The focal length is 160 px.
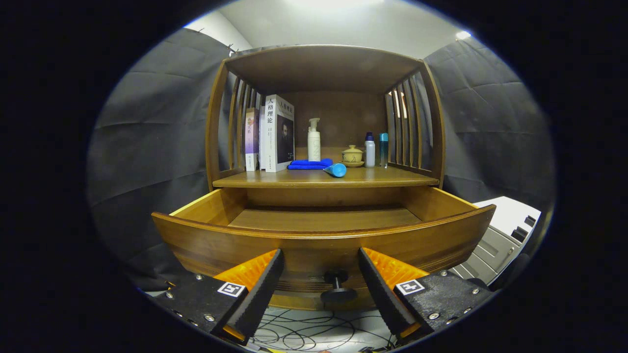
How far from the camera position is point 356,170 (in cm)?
46.3

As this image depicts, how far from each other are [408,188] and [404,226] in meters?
0.317

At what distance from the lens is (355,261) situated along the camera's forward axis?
0.141 metres

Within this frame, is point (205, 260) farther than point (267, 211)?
No

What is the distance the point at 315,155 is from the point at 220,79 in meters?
0.407

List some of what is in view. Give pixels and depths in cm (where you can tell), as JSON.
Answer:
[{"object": "small lidded cup", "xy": [352, 156], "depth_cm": 50.8}, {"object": "dark round knob", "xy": [337, 289]}, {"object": "blue tube", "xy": [336, 170], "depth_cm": 33.9}, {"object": "countertop stand books", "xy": [274, 132], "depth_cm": 41.9}, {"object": "folded blue cloth", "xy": [306, 162], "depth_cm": 49.8}, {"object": "white pump bottle", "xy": [314, 139], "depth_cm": 51.8}]

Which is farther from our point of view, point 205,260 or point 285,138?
point 285,138

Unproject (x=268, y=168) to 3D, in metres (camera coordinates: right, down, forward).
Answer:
(-0.141, -0.046, 0.444)

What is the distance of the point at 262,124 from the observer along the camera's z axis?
17.66 inches

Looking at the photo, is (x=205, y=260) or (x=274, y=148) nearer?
(x=205, y=260)

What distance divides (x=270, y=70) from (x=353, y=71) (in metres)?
0.255

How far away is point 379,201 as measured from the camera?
45.8 cm

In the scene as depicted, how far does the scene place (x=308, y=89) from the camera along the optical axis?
54.2cm

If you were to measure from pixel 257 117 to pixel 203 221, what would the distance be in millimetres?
396

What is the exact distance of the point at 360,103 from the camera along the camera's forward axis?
57.5 cm

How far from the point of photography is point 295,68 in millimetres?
358

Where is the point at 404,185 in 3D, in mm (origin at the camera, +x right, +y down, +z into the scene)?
(182, 5, 303)

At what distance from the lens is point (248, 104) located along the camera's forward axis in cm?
43.5
